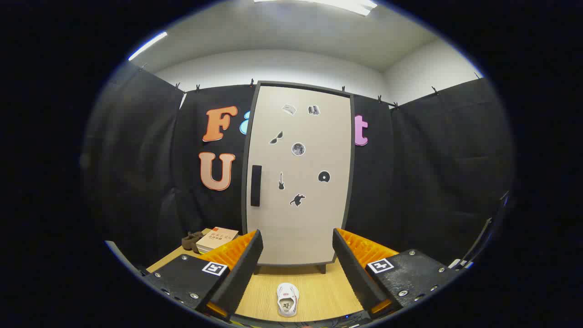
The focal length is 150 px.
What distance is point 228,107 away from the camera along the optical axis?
1002 millimetres

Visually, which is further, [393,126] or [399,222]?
[393,126]

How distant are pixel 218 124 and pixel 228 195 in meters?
0.635

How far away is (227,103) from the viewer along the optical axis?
3.283 ft

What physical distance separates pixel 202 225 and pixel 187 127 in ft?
3.189

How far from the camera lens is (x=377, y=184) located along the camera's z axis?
3.558 ft

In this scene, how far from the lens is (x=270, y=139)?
48.3 cm

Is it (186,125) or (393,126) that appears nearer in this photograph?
(186,125)

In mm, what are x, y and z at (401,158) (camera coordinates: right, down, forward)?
(895, -114, 1045)

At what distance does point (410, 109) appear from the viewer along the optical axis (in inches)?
36.54

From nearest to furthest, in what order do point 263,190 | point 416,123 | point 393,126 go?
point 263,190 → point 416,123 → point 393,126

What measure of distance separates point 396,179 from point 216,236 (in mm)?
1406

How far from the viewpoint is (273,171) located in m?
0.488

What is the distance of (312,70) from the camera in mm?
1256

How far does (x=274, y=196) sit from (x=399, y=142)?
3.920 feet

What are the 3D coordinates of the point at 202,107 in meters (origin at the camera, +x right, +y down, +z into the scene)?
(-0.797, -0.613, 0.980)

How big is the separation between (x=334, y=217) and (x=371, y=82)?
1866mm

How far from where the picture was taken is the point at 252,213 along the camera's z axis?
1.575ft

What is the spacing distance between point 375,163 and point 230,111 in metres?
1.243

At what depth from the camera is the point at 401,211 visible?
38.12 inches

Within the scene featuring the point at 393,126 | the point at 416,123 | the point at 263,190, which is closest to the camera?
the point at 263,190

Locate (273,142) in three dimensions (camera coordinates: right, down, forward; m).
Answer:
(-0.074, -0.104, 0.485)

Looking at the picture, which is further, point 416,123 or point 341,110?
point 416,123
